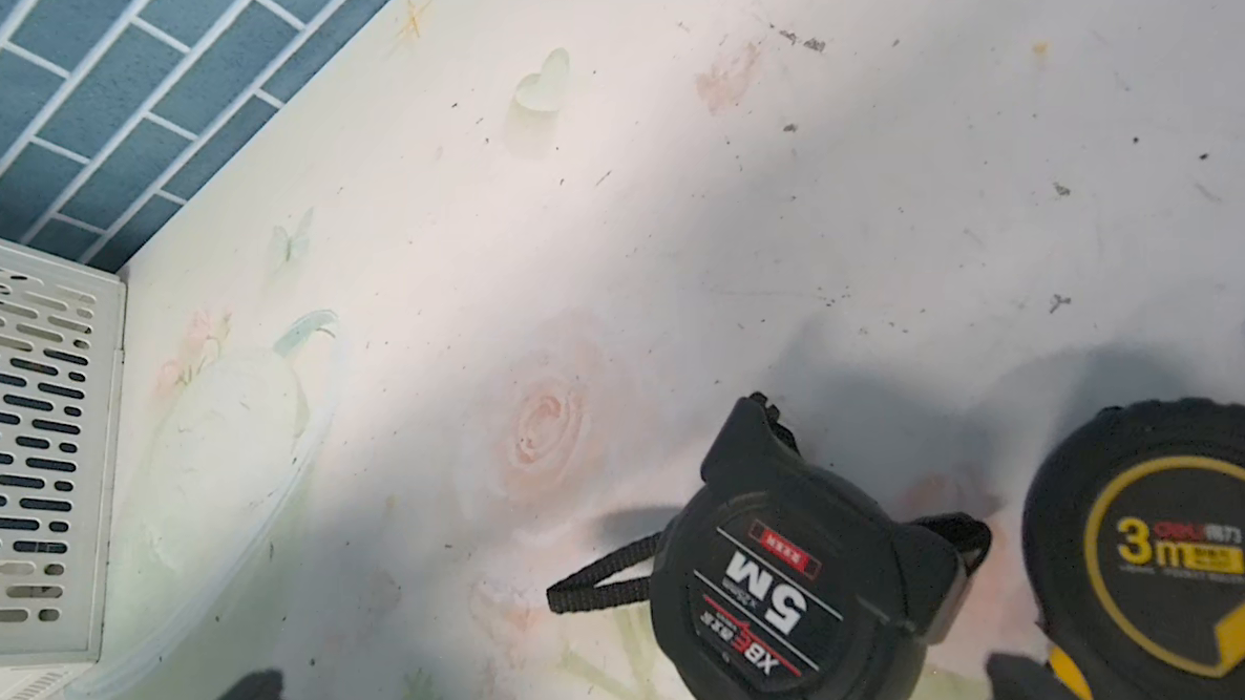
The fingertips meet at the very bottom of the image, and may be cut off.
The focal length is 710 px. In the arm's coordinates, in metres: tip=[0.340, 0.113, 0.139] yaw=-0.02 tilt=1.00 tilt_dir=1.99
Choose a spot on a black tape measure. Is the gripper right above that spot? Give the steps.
Black tape measure: pixel (801, 595)
Where the gripper would land: (836, 663)
Gap right in the image: about -0.007 m
Gap up in the image: about 0.014 m
Image right, in the arm's axes = (cos(yaw), sin(yaw)) = (cos(-0.02), sin(-0.02)) = (1.000, -0.020)
Image up, in the arm's axes = (-sin(yaw), cos(yaw)) = (0.020, 1.000)
Move = gap right * image right + gap up * image up = -0.007 * (1.000, -0.020) + 0.014 * (0.020, 1.000) = (-0.007, 0.014) m
Target = tip + move = (0.340, 0.113) + (-0.007, 0.014) = (0.333, 0.127) m
Distance to move = sqrt((-0.007)^2 + 0.014^2) = 0.016 m
Lined up (within 0.02 m)? 0.016 < 0.02, so yes
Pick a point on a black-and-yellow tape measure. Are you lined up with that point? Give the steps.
Black-and-yellow tape measure: pixel (1214, 551)
Where the gripper would land: (836, 663)
Gap right in the image: about 0.075 m
Gap up in the image: about 0.020 m
Image right, in the arm's axes = (cos(yaw), sin(yaw)) = (cos(-0.02), sin(-0.02)) = (1.000, -0.020)
Image up, in the arm's axes = (-sin(yaw), cos(yaw)) = (0.020, 1.000)
Move = gap right * image right + gap up * image up = 0.075 * (1.000, -0.020) + 0.020 * (0.020, 1.000) = (0.075, 0.018) m
Target = tip + move = (0.340, 0.113) + (0.075, 0.018) = (0.415, 0.131) m
Distance to move = sqrt(0.075^2 + 0.018^2) = 0.077 m
Lined up (within 0.02 m)? 0.077 >= 0.02, so no
